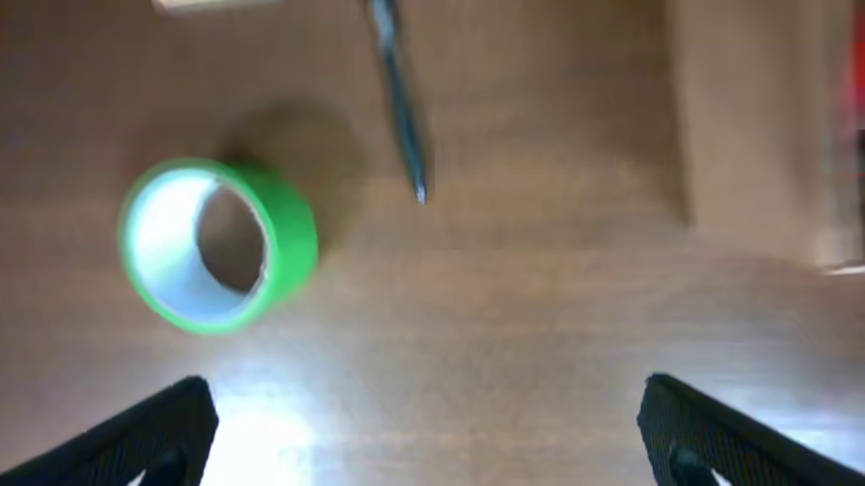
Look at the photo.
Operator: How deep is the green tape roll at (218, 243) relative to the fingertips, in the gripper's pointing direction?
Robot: 17.6 cm.
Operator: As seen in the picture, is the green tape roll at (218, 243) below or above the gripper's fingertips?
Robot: Above.
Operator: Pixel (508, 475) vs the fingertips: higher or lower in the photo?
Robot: Lower.
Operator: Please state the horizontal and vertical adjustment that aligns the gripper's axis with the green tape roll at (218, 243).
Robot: 13.5 cm left, 4.9 cm down.
